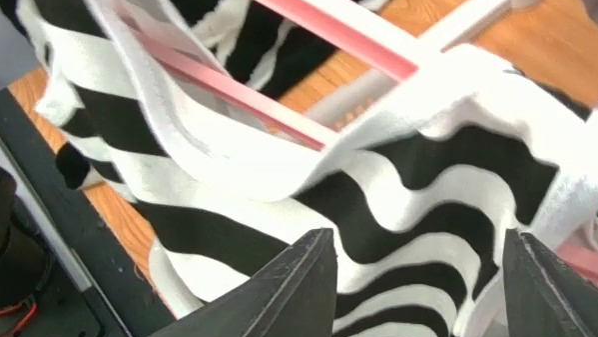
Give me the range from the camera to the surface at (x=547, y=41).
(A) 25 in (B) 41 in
(A) 25 in
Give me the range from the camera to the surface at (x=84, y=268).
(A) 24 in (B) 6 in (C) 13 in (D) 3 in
(A) 24 in
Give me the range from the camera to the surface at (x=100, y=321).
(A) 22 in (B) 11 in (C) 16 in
(A) 22 in
